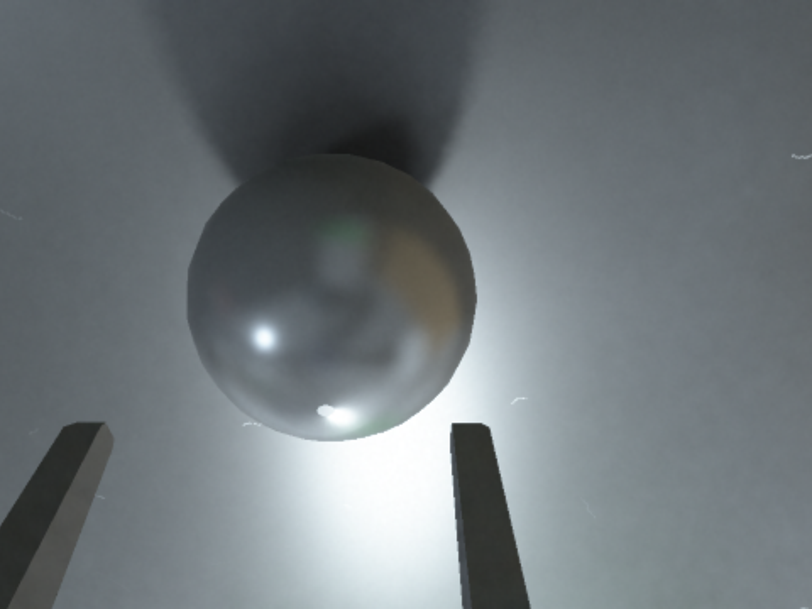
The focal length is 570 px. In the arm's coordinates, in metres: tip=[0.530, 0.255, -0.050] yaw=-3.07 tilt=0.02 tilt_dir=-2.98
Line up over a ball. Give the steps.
Ball: pixel (330, 296)
Spot straight below the gripper: (286, 389)
Gap right in the image ≈ 0.009 m
Gap up in the image ≈ 0.016 m
Image right, in the arm's axes = (cos(yaw), sin(yaw)) = (cos(-3.07), sin(-3.07)) = (-0.997, -0.072)
Image up, in the arm's axes = (-sin(yaw), cos(yaw)) = (0.072, -0.997)
Move = gap right · image right + gap up · image up = 0.009 · (-0.997, -0.072) + 0.016 · (0.072, -0.997) = (-0.008, -0.017) m
New position = tip + move = (0.530, 0.255) + (-0.008, -0.017) = (0.522, 0.238) m
Length of the move = √((-0.008)² + (-0.017)²) = 0.019 m
Lined up before moving (within 0.02 m)? 0.019 < 0.02, so yes
